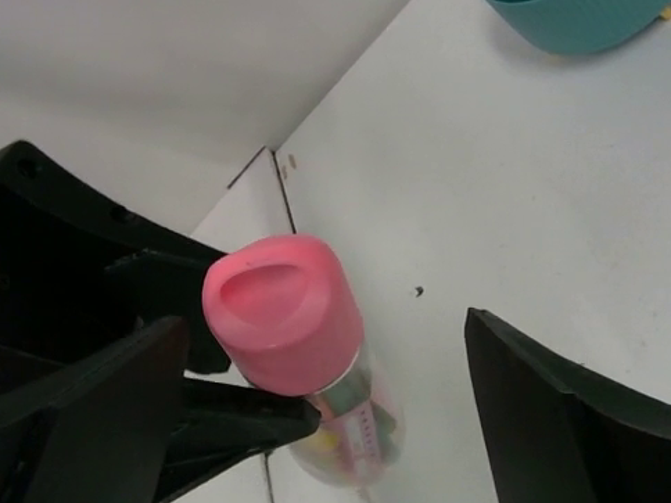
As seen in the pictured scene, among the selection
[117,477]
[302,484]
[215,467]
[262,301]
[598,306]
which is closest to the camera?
[117,477]

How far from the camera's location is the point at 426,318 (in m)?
0.486

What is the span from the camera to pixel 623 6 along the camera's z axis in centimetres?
37.1

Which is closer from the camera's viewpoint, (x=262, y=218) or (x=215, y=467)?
(x=215, y=467)

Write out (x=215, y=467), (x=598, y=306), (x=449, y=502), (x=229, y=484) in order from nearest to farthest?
1. (x=215, y=467)
2. (x=598, y=306)
3. (x=449, y=502)
4. (x=229, y=484)

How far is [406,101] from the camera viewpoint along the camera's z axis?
0.593m

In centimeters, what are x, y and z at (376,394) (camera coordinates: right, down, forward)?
(1.5, 5.3, 20.4)

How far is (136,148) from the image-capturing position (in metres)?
0.742

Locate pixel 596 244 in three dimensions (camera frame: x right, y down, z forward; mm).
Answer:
(189, -5, 392)

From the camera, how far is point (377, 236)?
56.4 centimetres

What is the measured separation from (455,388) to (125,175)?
55.3 cm

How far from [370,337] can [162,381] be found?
0.411 meters

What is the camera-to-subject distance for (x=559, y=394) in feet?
0.282

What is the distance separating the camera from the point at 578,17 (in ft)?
1.245

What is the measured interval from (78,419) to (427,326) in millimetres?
413

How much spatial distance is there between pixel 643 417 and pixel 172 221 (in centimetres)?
83.3

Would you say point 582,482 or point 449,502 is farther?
point 449,502

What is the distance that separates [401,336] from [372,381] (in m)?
0.309

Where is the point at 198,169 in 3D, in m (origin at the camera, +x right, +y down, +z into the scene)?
(-0.195, -0.117, 0.788)

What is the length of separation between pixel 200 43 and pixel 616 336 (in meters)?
0.545

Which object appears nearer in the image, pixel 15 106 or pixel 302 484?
pixel 302 484

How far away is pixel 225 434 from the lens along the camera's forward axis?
6.73 inches

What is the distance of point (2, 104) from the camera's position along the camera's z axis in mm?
655
